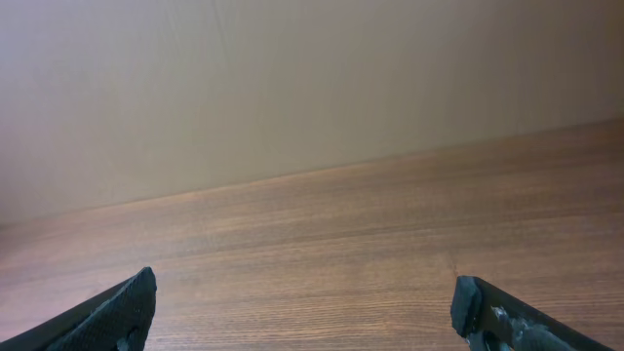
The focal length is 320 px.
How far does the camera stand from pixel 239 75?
0.578 m

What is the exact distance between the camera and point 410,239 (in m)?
0.386

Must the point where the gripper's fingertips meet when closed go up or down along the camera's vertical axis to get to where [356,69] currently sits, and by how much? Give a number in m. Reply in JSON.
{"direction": "up", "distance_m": 0.217}

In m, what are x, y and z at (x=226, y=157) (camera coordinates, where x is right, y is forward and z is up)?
(-0.170, 0.656, 0.035)

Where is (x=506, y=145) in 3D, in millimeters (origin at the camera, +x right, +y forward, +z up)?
(342, 544, 50)

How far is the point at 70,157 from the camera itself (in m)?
0.700

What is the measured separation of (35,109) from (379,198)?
0.726 m

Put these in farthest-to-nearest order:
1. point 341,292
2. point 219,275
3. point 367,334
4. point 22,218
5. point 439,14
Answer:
point 22,218 > point 439,14 > point 219,275 > point 341,292 > point 367,334

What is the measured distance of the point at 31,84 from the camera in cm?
63.3

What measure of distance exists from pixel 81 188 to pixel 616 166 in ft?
3.273

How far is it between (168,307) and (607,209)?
0.522 m

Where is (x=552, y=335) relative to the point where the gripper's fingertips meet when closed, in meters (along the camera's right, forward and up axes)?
(0.048, -0.033, 0.003)

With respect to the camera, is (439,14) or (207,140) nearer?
(439,14)

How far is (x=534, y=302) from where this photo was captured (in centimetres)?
27.4

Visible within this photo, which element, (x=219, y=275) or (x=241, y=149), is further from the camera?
(x=241, y=149)

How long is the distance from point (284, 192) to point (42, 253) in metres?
0.477

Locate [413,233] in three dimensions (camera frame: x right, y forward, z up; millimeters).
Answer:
(131, 395, -74)

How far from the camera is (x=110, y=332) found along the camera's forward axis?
0.075 meters

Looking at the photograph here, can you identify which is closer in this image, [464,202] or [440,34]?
[464,202]

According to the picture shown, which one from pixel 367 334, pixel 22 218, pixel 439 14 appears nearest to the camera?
pixel 367 334

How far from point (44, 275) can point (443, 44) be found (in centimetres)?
76.1

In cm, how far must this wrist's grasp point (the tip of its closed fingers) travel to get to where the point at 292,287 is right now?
28.3

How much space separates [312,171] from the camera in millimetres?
639

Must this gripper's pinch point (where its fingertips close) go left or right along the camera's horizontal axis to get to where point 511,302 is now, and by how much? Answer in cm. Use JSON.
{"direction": "right", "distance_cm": 4.8}

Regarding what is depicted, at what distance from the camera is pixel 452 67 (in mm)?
531

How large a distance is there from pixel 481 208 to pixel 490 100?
0.788 ft

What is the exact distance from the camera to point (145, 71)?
595 mm
